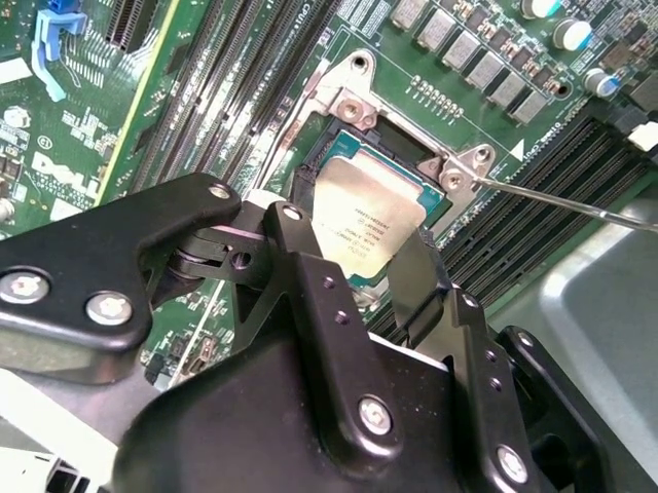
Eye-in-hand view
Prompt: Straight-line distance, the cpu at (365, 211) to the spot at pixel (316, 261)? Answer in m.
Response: 0.063m

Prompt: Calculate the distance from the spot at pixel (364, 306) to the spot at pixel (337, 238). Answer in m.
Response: 0.048m

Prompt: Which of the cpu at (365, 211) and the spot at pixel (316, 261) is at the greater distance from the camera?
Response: the cpu at (365, 211)

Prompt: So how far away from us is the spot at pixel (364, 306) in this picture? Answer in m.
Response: 0.190m

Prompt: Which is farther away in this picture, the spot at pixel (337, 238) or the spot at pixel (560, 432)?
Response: the spot at pixel (337, 238)

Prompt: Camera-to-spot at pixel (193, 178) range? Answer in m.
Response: 0.108m

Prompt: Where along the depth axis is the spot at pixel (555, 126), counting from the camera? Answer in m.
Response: 0.143m

